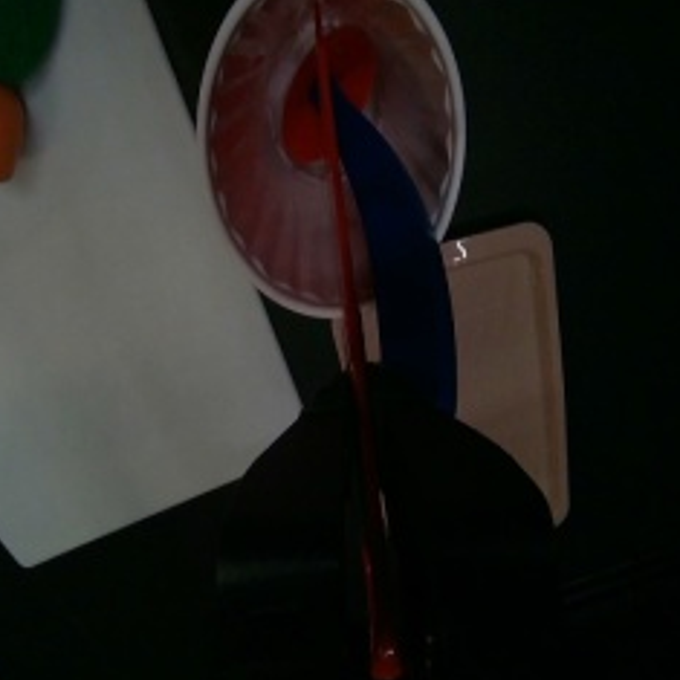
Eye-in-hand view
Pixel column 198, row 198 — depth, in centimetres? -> 29.7 centimetres.
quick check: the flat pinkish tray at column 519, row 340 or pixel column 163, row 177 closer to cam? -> Pixel column 163, row 177.
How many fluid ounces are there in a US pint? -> There are 16 US fluid ounces in a US pint.
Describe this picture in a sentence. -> In a dim scene on a dark surface, a black gripper with a thin red strip and a curved blue piece reaches over a white-rimmed ridged bowl with something red inside, between a white board and a pinkish tray.
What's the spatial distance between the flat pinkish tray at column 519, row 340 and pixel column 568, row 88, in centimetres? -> 13.9 centimetres.
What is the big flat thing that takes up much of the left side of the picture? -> It is a white board or sheet with a rounded corner.
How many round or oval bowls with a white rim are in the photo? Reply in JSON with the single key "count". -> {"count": 1}
